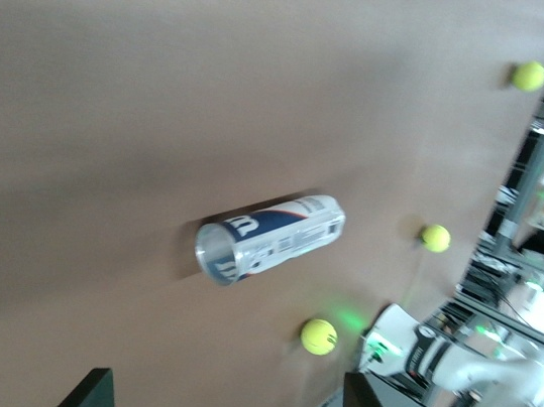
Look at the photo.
Which direction, right or left from the camera's perspective, does the tennis ball at pixel x=529, y=76 travel if someone pushes it directly away from the can at pixel x=244, y=246?
(A) right
(B) left
A
To slide the tennis ball at pixel x=529, y=76 away from the can at pixel x=244, y=246, which way do I push it, right or left, from the camera's view?
(A) left
(B) right
B
To make the tennis ball at pixel x=529, y=76 as far from the camera as the can at pixel x=244, y=246, which way would the tennis ball at pixel x=529, y=76 need to move, away from the camera or toward the camera?
(A) toward the camera
(B) away from the camera
A
If the can at pixel x=244, y=246 and the tennis ball at pixel x=529, y=76 were towed in a line straight toward the camera, would the can at pixel x=244, y=246 be in front?
(A) no
(B) yes
B
